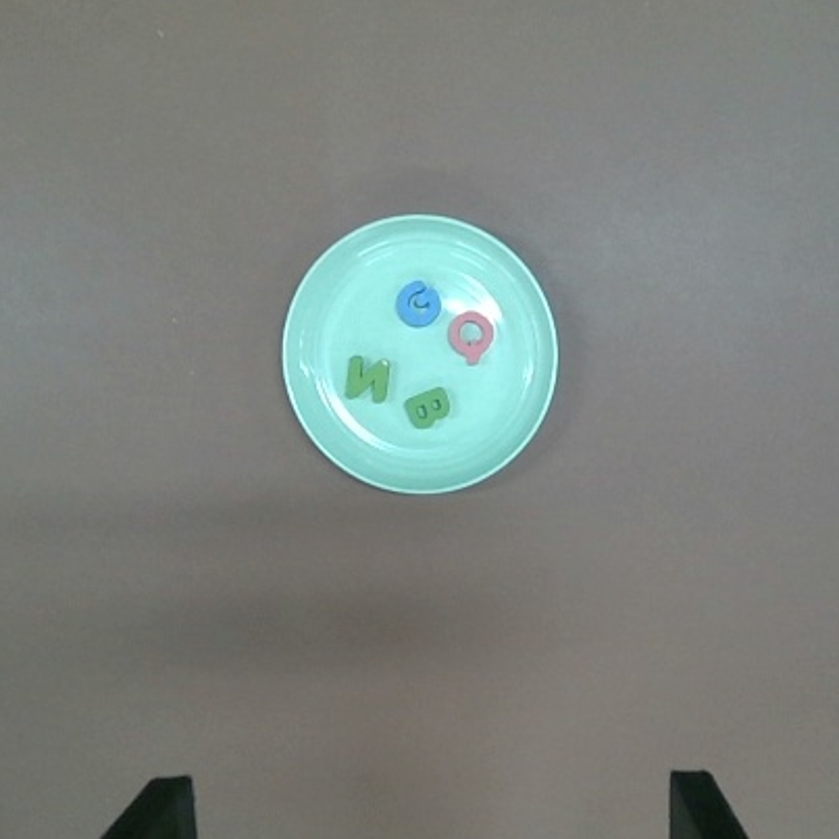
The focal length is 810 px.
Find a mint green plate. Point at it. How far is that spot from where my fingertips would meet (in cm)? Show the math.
Where the fingertips would meet: pixel (432, 787), depth ≈ 16.4 cm
Mint green plate: pixel (423, 409), depth ≈ 60.2 cm
Ahead = object depth − fingertip depth = 60.2 − 16.4 = 43.8 cm
Right of the fingertips ≈ -3.5 cm
Down from the fingertips ≈ -12.4 cm
Straight-line distance = √(ahead² + right² + down²) = √(43.8² + (-3.5)² + (-12.4)²) = 45.7 cm
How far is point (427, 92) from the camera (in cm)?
57.3
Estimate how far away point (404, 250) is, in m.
0.585
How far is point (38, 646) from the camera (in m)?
0.653
